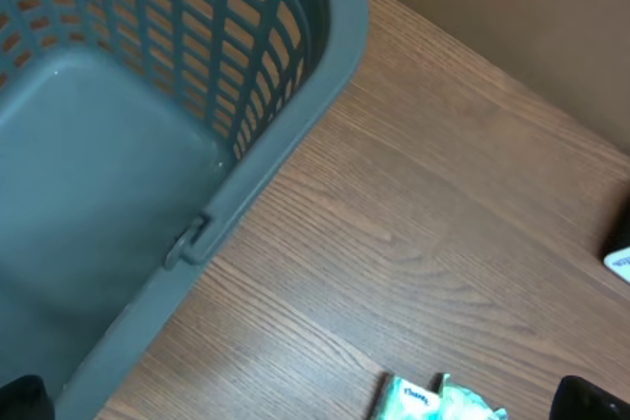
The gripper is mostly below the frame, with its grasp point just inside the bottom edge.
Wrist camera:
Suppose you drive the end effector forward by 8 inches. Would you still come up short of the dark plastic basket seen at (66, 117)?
Yep
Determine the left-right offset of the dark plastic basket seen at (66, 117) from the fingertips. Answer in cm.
left by 20.5
